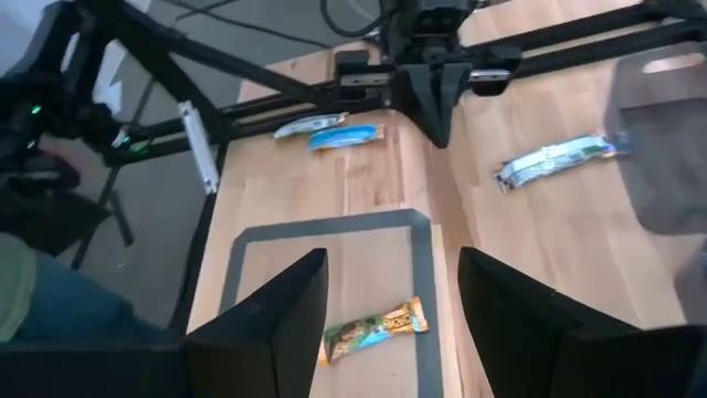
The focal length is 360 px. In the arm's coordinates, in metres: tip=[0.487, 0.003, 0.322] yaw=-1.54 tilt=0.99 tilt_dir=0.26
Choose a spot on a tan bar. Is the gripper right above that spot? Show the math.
Tan bar: pixel (371, 328)
Spot straight below the gripper: (472, 389)
Gap right in the picture ≈ -0.100 m
Gap up in the picture ≈ 0.064 m
Picture right, in the arm's axes = (cos(yaw), sin(yaw)) = (cos(-1.54), sin(-1.54)) = (0.031, -1.000)
Picture up, in the arm's axes = (-sin(yaw), cos(yaw)) = (1.000, 0.031)
Move = gap right × picture right + gap up × picture up = -0.100 × (0.031, -1.000) + 0.064 × (1.000, 0.031) = (0.061, 0.102) m
Goal = tip + move = (0.487, 0.003) + (0.061, 0.102) = (0.548, 0.105) m
Distance to move = √(0.061² + 0.102²) = 0.119 m
Lined up (within 0.02 m)? 0.119 ≥ 0.02, so no
